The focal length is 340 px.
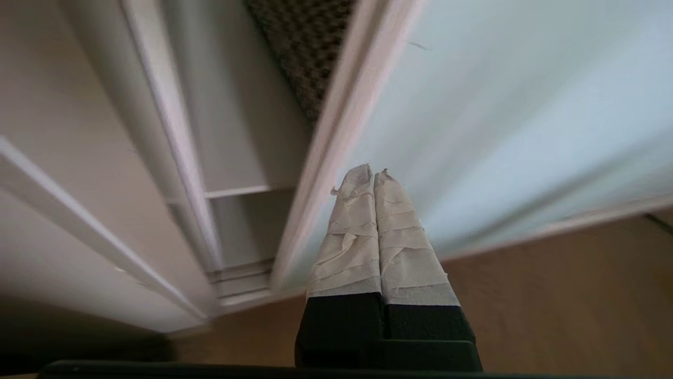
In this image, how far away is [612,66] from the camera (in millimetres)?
308

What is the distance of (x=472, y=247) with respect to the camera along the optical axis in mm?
1135

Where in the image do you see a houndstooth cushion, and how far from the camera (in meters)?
[309,53], 0.563 meters

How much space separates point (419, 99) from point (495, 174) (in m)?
0.279

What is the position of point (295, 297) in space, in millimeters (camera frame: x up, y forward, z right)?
(-289, 958, -117)

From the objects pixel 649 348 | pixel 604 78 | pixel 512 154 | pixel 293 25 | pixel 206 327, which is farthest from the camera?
pixel 649 348

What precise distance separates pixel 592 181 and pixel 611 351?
0.852 m

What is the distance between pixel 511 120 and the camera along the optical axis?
35.0 centimetres

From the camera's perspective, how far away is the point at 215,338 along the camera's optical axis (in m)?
0.868

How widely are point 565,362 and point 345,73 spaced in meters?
1.299

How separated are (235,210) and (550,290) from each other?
3.743 feet

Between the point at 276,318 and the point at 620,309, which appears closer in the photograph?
the point at 276,318

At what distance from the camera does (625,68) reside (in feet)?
1.043

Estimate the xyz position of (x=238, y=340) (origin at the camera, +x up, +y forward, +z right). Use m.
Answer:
(-0.379, 0.885, -0.256)

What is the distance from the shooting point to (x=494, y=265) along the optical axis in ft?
4.020

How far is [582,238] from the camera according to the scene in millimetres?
1422

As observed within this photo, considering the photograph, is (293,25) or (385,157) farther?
(293,25)

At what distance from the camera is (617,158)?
0.584 m
